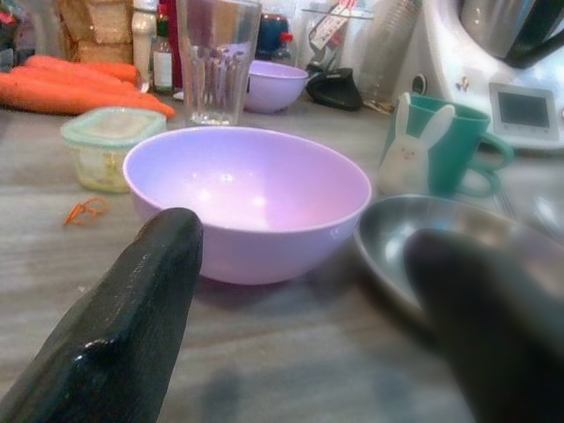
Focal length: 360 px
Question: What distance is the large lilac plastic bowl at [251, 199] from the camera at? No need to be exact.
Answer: 262mm

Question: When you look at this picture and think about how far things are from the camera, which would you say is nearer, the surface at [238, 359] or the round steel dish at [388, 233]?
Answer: the surface at [238, 359]

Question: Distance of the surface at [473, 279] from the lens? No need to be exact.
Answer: 74mm

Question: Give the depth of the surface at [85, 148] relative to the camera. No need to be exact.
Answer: 258mm

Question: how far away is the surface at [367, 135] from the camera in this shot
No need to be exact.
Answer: 541mm

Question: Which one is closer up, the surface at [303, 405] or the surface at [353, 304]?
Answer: the surface at [303, 405]

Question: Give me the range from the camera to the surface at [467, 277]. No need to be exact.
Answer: 76mm

